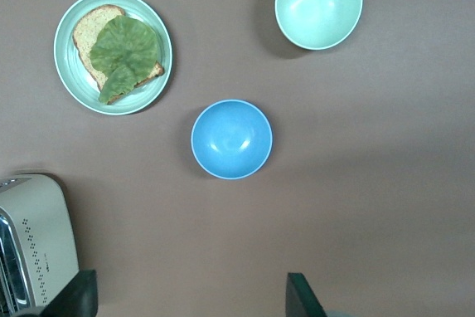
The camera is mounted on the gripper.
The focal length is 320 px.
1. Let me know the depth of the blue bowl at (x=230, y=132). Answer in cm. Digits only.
58.3
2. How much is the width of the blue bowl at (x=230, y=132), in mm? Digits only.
139
